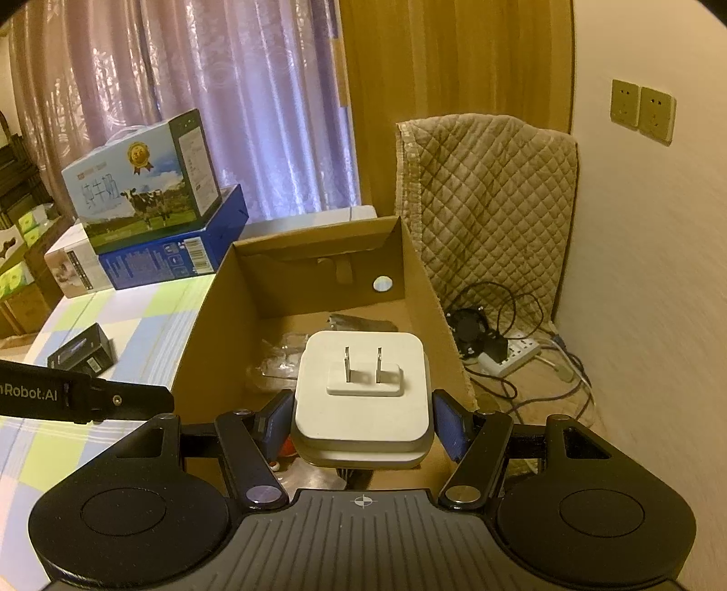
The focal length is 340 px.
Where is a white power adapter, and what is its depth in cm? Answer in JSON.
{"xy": [362, 411], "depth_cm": 12.2}
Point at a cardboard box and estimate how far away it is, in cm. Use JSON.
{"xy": [147, 185], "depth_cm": 46.7}
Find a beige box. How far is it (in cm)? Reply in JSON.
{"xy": [72, 259], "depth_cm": 54.4}
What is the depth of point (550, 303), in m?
0.800
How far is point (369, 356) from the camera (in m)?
0.138
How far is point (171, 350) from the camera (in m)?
0.454
